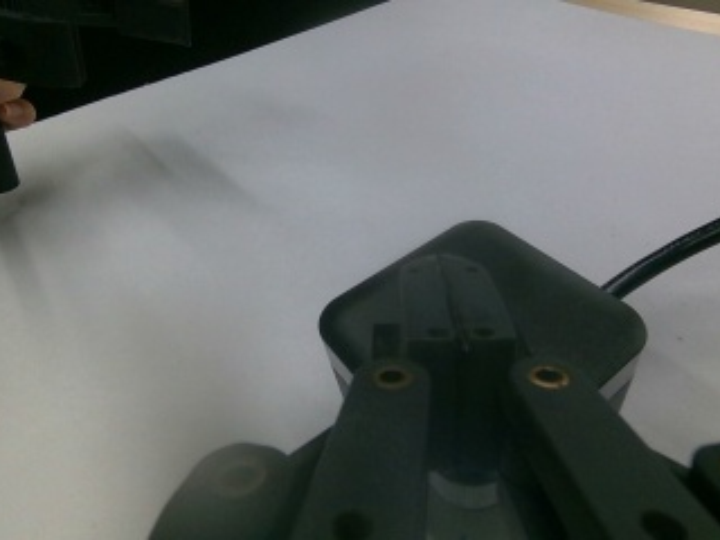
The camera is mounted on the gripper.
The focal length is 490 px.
the cube at column 550, row 295 ↔ the point at column 271, row 228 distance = 17 centimetres
the point at column 338, row 338 ↔ the point at column 505, row 286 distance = 4 centimetres
the point at column 464, row 340 ↔ the point at column 277, row 113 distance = 31 centimetres
the point at column 687, row 502 ↔ the point at column 32, row 158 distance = 42 centimetres
